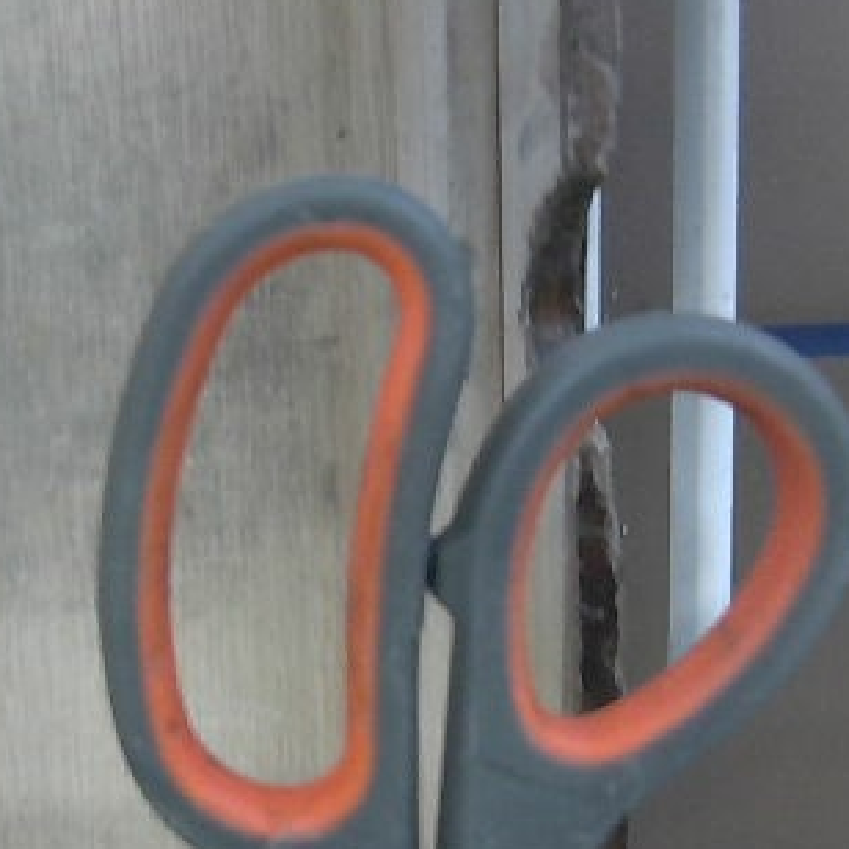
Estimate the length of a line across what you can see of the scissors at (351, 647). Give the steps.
Physical size ≈ 6.8 cm
Edges: (102, 503), (629, 808)
Size in pixels = √((629 − 102)² + (808 − 503)²) = 609 px
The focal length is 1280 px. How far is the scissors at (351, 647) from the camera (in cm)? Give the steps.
Depth = focal length × physical size ÷ size in pixels = 1280 × 6.8 ÷ 609 = 14.3 cm
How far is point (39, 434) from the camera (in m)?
0.257
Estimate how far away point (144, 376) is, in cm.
13.8
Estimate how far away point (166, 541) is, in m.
0.143
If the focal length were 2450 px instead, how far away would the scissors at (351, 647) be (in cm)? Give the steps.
Depth = focal length × physical size ÷ size in pixels = 2450 × 6.8 ÷ 609 = 27.4 cm
